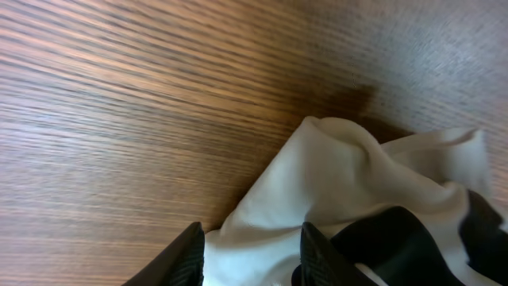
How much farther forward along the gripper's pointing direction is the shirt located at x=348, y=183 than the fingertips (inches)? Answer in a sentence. To be level with the shirt located at x=348, y=183, the gripper must still advance 0.7 in.
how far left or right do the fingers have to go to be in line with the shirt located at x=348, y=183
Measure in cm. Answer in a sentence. The left/right displacement of the shirt located at x=348, y=183 relative to the tool tip is 3.9 cm right.
